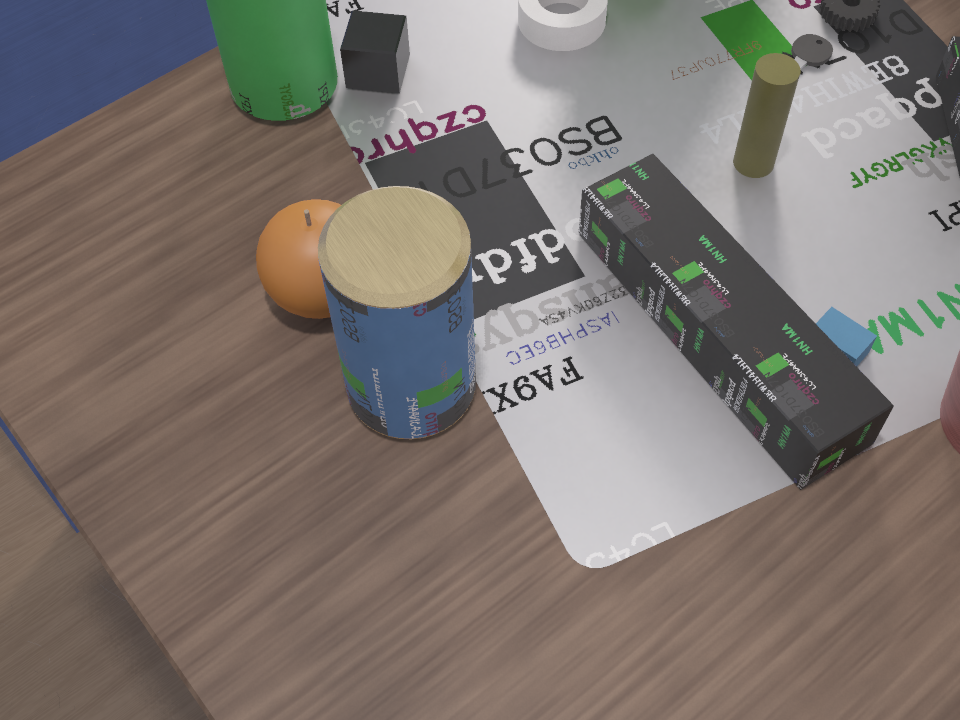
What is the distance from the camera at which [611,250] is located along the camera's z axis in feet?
2.106

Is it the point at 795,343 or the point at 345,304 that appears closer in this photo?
the point at 345,304

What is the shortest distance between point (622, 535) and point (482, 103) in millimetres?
290

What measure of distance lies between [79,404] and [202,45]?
628mm

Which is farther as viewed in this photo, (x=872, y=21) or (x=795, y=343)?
(x=872, y=21)

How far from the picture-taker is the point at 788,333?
1.922ft

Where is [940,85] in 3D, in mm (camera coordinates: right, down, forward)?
(276, -164, 722)

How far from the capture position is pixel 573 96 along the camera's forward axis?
0.727m

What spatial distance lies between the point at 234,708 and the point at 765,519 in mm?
261

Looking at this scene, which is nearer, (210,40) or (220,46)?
(220,46)

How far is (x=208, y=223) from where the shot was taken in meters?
0.679

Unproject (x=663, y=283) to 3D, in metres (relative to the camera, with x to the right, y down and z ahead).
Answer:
(0.092, -0.038, 0.607)

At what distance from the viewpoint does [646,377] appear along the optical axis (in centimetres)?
62.0

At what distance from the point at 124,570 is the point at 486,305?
227 mm

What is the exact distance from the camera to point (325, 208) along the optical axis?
0.613 metres

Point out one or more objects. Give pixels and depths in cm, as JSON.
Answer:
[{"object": "key", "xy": [811, 50], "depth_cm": 74.0}, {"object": "cylinder", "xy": [766, 114], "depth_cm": 64.8}]

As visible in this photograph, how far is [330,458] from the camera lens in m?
0.598

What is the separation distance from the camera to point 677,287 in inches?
23.69
